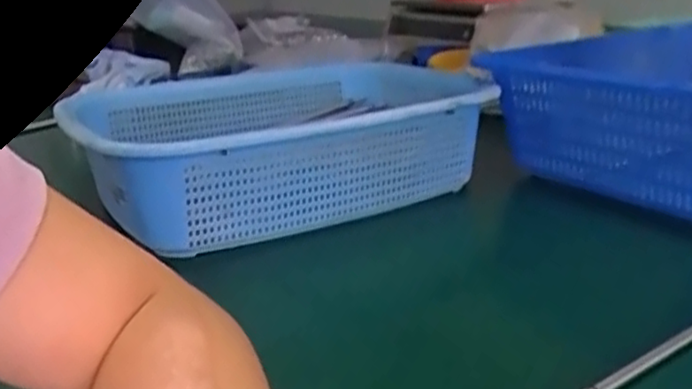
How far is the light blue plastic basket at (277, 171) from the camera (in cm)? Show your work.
Opposite edges: (78, 143), (500, 90)
Real size ≈ 35.5 cm
Size in pixels = sqrt((500 - 78)^2 + (143 - 90)^2) = 425 px
Focal length ≈ 700 px
Depth = focal length * real size / size in pixels = 700 * 35.5 / 425 = 58.5 cm
